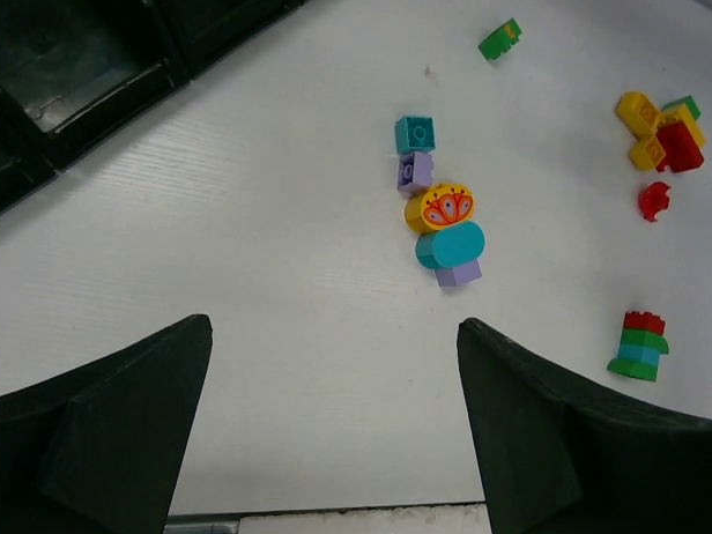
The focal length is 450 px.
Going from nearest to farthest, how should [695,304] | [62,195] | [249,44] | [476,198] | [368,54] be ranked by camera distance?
[62,195] < [249,44] < [368,54] < [476,198] < [695,304]

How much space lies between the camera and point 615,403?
7.9cm

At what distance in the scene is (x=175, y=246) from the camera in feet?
1.20

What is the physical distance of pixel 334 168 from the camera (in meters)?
0.42

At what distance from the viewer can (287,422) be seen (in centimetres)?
39.4

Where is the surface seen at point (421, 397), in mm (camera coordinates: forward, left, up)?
(449, -65, -130)

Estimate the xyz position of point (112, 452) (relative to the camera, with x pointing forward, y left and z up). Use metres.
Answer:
(0.087, 0.048, -0.037)

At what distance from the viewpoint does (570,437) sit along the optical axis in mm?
73

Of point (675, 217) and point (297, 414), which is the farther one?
point (675, 217)

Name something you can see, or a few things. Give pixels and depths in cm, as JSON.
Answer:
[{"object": "teal brick", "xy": [415, 133], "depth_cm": 44.3}, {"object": "lone green brick", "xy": [499, 38], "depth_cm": 47.6}]

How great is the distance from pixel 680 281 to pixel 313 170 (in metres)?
0.54

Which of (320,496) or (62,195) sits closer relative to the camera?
(62,195)

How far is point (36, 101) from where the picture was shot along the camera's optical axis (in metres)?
0.33

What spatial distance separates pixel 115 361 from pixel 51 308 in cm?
28.5

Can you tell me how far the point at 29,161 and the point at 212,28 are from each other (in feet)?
0.53

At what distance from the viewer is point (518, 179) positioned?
1.681 ft

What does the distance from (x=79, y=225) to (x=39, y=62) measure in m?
0.12

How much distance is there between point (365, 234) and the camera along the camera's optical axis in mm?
433
